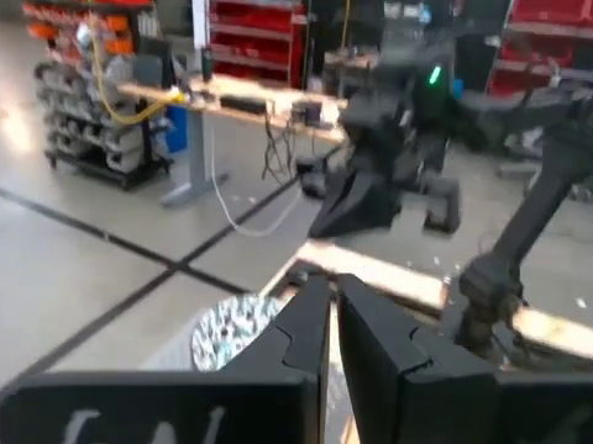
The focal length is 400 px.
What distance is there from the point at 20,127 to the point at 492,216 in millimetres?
4459

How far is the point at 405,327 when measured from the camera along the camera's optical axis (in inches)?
2.90

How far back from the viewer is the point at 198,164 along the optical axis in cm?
295.2

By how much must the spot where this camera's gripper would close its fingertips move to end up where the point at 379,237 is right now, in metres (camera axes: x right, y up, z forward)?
(0.547, -0.084, 2.563)

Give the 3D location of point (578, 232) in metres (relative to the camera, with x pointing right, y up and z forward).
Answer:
(2.139, -0.080, 2.990)

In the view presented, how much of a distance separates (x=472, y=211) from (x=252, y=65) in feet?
10.088

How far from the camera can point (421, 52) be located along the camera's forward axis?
0.393 metres

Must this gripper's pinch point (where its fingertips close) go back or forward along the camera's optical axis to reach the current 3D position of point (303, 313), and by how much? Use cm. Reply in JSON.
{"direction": "back", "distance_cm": 3.0}

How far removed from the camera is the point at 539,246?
2.762 m

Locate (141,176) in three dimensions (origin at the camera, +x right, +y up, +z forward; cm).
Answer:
(-119.6, 34.8, 308.8)

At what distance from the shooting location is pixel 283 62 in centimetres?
469.0

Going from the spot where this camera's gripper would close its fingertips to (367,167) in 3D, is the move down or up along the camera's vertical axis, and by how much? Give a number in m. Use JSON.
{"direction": "up", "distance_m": 0.073}

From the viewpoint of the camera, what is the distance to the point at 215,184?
3.137 m

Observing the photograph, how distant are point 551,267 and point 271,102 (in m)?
2.072

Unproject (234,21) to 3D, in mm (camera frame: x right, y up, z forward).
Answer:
(-688, 2217, 4418)

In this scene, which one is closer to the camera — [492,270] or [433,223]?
[433,223]

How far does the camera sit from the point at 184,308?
6.345 ft

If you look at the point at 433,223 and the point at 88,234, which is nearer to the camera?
the point at 433,223

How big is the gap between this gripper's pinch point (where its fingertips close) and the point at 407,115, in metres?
0.296

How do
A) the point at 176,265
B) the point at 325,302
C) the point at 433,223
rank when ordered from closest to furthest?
the point at 325,302 < the point at 433,223 < the point at 176,265

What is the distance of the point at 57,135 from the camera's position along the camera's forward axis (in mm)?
3123

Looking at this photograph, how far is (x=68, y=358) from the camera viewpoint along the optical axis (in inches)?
64.09

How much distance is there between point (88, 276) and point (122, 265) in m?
0.181

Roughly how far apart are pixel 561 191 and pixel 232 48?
15.170 feet

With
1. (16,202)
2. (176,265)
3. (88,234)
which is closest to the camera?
(176,265)

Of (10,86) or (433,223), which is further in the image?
(10,86)

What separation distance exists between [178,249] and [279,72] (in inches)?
122.98
